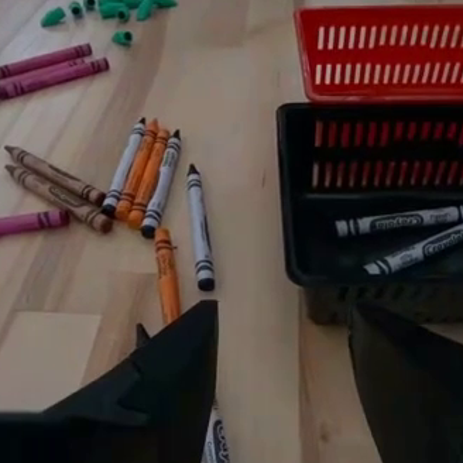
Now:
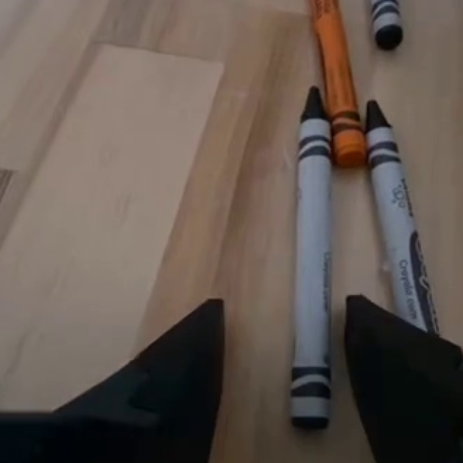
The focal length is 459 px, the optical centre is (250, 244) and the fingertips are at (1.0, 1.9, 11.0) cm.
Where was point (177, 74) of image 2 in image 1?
[69, 326]
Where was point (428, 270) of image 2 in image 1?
[231, 444]
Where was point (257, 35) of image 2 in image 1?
[124, 292]
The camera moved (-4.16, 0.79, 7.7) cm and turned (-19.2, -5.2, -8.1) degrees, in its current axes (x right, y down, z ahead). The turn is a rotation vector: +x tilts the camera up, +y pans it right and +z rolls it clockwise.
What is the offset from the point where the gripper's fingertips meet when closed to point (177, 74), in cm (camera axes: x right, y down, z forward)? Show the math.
Same point in image 1: (69, 326)
Lens distortion: small
Corrected for the turn = (69, 326) rotated by (19.2, 5.2, 8.1) degrees = (116, 148)
Parallax in y = 148 - 74 = 74 px
Pixels from centre = 148 - 244 = -96 px
Depth = (focal length · move down - pixels from centre · move ahead) / parallax = (459 · 0.79 - (-96) · 7.7) / 74 = (362.61 - (-739.2)) / 74 = 1101.81 / 74 = 14.9 cm
Right of the camera = (x - centre x) · depth / focal length = (177 - 250) · 14.9 / 459 = -2.4 cm
Down from the camera = (y - centre y) · depth / focal length = (74 - 244) · 14.9 / 459 = -5.5 cm
From the fingertips = (right, down, depth) - fingertips = (-2.4, -5.5, 14.9) - (1.0, 1.9, 11.0) = (-3.4, -7.4, 3.9) cm
Between the fingers? no
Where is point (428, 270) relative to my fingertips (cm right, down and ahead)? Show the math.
Same point in image 1: (231, 444)
Lens distortion: small
Corrected for the turn = (231, 444) rotated by (19.2, 5.2, 8.1) degrees = (257, 278)
Parallax in x = 257 - 428 = -171 px
Pixels from centre = 257 - 250 = 7 px
Depth = (focal length · move right - pixels from centre · move ahead) / parallax = (459 · (-4.16) - 7 · 7.7) / (-171) = (-1909.44 - 53.9) / (-171) = -1963.34 / (-171) = 11.5 cm
Right of the camera = (x - centre x) · depth / focal length = (428 - 250) · 11.5 / 459 = 4.5 cm
Down from the camera = (y - centre y) · depth / focal length = (270 - 244) · 11.5 / 459 = 0.7 cm
From the fingertips = (right, down, depth) - fingertips = (4.5, 0.7, 11.5) - (1.0, 1.9, 11.0) = (3.5, -1.2, 0.5) cm
Between the fingers? maybe
